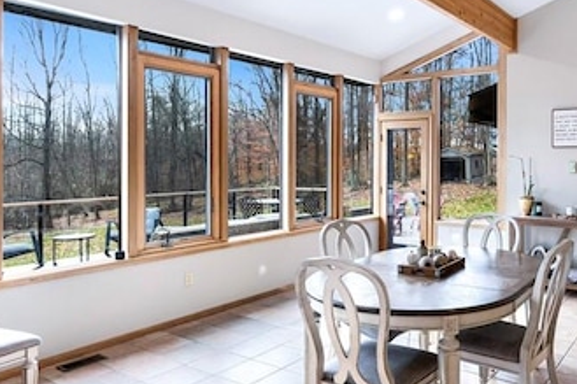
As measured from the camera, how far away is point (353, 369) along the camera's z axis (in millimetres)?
2359

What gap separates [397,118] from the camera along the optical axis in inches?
262

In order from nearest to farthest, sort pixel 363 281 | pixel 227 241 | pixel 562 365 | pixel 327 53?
1. pixel 363 281
2. pixel 562 365
3. pixel 227 241
4. pixel 327 53

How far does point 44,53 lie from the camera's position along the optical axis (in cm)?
406

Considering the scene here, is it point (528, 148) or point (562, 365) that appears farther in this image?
point (528, 148)

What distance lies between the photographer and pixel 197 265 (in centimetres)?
480

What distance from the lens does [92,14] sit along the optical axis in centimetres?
406

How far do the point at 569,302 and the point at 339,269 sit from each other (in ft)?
11.6

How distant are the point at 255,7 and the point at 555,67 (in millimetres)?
3106

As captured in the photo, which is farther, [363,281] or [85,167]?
[85,167]

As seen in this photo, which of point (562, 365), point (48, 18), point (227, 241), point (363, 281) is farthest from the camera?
point (227, 241)

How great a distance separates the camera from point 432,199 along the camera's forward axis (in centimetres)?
643

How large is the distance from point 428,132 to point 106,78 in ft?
12.1

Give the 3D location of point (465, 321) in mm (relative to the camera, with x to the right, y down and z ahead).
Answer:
(780, 568, 2326)

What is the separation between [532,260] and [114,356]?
287 cm

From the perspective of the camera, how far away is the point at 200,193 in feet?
16.3

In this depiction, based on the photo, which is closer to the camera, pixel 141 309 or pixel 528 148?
pixel 141 309

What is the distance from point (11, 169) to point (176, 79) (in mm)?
1411

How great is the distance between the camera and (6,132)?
3.89 metres

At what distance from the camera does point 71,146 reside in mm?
4194

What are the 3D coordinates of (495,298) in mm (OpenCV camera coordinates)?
(956, 494, 2417)

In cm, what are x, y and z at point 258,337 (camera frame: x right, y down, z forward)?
(-19, 109, 428)

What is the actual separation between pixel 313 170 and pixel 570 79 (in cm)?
293
